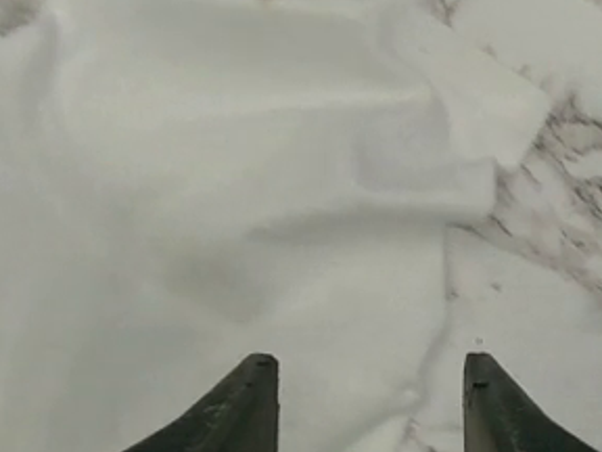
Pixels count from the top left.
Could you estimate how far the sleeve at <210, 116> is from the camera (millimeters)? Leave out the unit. 340
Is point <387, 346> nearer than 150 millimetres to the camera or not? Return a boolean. false
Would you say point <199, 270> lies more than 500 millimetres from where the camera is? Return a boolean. false
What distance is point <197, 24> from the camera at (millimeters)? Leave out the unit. 345
